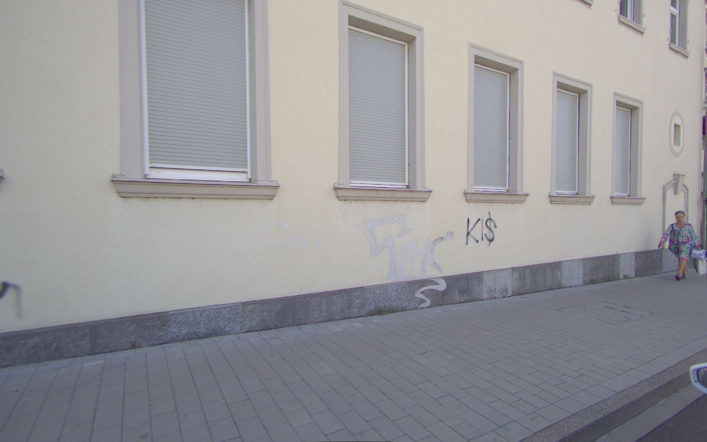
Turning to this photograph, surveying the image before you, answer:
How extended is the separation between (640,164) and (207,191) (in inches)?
412

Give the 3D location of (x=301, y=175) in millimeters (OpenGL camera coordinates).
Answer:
(-668, 562, -4447)

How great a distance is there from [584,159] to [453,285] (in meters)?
4.66

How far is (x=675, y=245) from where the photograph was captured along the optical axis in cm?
889

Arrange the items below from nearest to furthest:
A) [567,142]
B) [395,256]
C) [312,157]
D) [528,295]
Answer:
[312,157] → [395,256] → [528,295] → [567,142]

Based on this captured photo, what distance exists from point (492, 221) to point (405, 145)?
83.8 inches

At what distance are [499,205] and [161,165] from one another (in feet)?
17.3

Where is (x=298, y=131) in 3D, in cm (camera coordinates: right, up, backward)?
(-71, 108, -443)

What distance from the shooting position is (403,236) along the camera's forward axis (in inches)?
209

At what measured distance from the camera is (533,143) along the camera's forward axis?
22.6ft

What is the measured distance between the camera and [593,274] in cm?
815

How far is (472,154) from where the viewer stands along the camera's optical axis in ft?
20.6

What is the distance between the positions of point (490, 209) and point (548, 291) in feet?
6.55

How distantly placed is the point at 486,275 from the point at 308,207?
3.49m

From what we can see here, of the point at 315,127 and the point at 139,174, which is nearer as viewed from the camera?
the point at 139,174

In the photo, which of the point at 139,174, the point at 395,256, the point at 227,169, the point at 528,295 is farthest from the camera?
the point at 528,295

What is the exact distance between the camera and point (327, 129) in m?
4.62

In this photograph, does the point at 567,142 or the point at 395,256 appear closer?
the point at 395,256

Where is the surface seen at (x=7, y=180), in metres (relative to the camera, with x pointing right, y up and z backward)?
(-2.95, 0.35, -3.07)

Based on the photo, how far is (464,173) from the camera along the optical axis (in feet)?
19.4

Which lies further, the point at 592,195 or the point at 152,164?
the point at 592,195

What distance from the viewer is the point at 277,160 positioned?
14.1ft

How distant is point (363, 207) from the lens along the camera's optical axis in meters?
4.95
